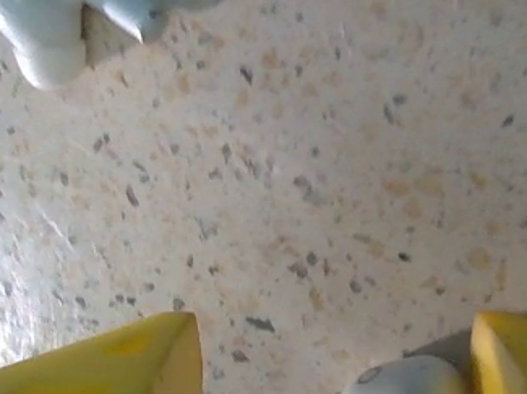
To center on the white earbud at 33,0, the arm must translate left.
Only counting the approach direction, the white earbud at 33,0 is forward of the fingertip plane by 3.4 centimetres.
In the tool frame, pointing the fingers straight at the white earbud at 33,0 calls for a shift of 5.0 centimetres left and 4.2 centimetres up.
